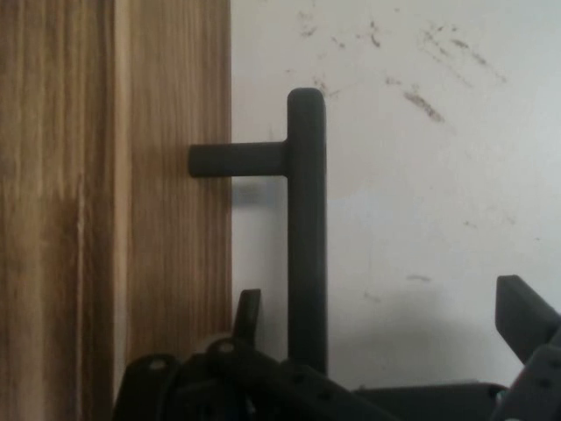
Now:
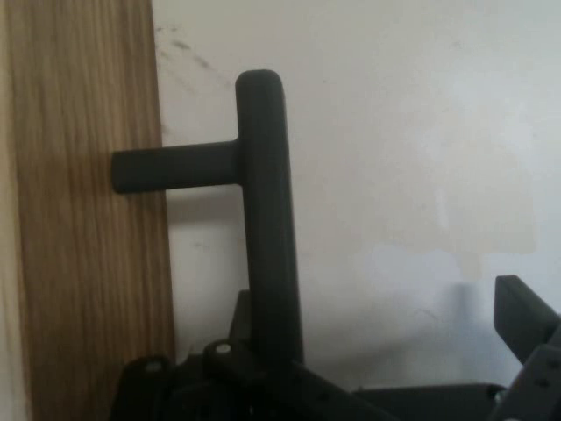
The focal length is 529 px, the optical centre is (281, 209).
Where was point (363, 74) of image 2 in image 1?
out of view
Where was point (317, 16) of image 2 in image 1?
out of view
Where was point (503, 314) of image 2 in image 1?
on the gripper
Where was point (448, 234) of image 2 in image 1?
out of view
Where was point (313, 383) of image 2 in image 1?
on the gripper
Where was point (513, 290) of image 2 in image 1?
on the gripper
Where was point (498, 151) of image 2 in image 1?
out of view
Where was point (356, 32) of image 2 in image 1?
out of view
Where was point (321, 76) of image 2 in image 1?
out of view
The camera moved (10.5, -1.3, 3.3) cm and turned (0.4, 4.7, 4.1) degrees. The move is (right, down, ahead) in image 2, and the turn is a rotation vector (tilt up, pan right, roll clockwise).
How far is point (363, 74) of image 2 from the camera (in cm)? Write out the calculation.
In image 1: out of view, so can't triangulate
Depth by eye ≈ 22.5 cm
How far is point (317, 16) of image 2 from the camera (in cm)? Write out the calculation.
In image 1: out of view, so can't triangulate
Depth by eye ≈ 22.8 cm
